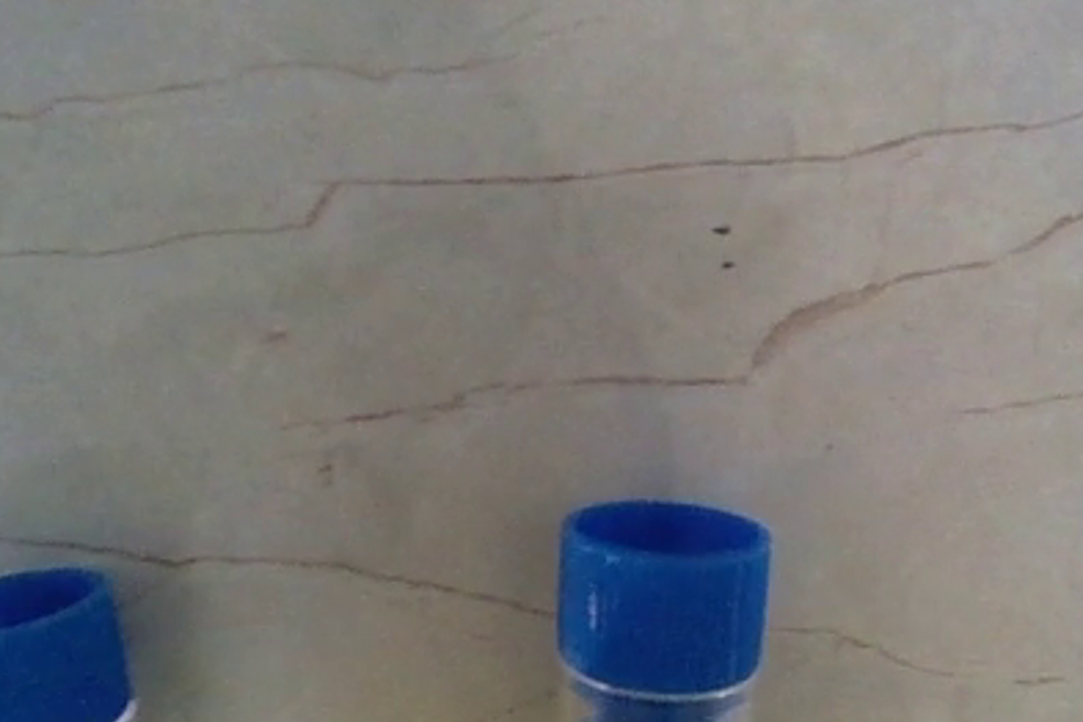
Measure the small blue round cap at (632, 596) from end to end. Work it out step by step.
Real span ≈ 1.5 cm
Edge pixels: (560, 592), (764, 605)
Span in pixels = √((764 − 560)² + (605 − 592)²) = 204 px
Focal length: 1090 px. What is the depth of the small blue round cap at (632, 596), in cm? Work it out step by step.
Depth = focal length × real span / span in pixels = 1090 × 1.5 / 204 = 8.0 cm
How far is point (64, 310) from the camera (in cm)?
8.1
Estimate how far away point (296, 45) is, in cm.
7.7
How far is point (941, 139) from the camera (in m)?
0.080
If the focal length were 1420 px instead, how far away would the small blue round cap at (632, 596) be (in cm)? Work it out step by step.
Depth = focal length × real span / span in pixels = 1420 × 1.5 / 204 = 10.4 cm
